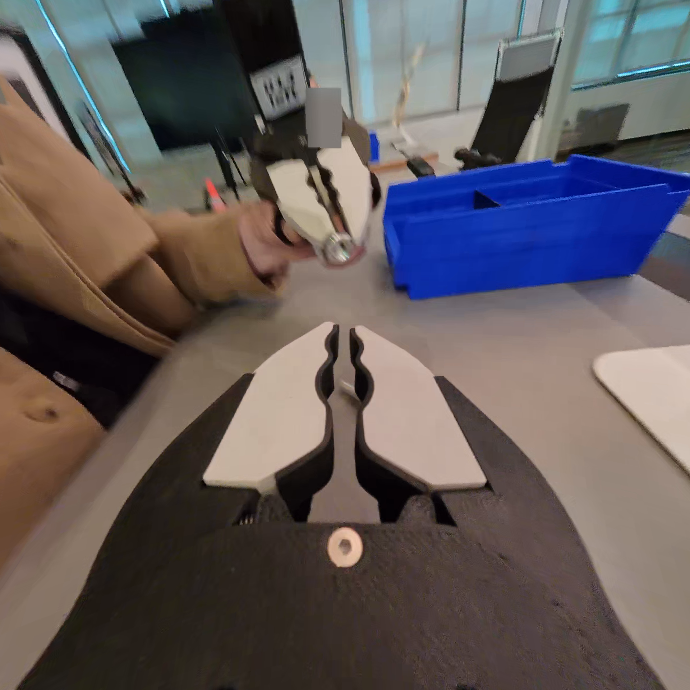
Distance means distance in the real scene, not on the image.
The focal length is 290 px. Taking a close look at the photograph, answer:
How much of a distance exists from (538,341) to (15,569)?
1.430 ft

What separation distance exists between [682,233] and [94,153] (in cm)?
529.7

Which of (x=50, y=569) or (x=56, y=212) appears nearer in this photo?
(x=50, y=569)

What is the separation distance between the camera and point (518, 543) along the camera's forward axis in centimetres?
5.4

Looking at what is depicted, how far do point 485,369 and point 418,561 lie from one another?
0.24 m

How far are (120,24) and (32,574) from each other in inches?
228.53

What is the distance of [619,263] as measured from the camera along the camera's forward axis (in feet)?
1.09

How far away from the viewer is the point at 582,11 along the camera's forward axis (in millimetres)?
3372

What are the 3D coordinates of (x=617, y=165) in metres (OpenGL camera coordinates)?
(0.336, 0.221, -0.356)

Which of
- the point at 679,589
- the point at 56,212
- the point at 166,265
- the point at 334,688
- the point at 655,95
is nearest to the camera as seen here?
the point at 334,688

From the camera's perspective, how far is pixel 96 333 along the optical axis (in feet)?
0.92

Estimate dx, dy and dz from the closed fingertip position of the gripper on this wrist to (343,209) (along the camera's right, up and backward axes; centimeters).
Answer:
(-0.2, 7.3, -2.8)

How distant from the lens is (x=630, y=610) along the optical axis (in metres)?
0.13

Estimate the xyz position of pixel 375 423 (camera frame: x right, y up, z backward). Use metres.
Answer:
(0.008, -0.021, -0.078)

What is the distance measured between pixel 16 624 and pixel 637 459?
380 millimetres

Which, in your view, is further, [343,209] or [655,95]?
[655,95]

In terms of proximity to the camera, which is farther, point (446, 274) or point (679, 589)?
point (446, 274)

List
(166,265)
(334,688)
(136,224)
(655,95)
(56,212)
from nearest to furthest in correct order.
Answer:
(334,688) < (56,212) < (136,224) < (166,265) < (655,95)

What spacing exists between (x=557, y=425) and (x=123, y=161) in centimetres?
604.6

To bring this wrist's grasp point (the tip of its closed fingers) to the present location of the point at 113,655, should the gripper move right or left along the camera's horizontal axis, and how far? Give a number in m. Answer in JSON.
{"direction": "left", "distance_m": 0.032}

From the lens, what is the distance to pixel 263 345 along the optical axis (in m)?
0.34

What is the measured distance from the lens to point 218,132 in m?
3.28

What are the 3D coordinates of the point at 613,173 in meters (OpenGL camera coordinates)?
(0.338, 0.215, -0.363)

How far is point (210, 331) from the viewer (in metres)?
0.39

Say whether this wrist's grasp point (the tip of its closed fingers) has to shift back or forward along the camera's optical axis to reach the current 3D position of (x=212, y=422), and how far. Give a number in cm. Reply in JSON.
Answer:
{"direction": "back", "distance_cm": 6.6}

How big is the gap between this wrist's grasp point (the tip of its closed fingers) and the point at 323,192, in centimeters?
15.6

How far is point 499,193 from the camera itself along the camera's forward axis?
1.513ft
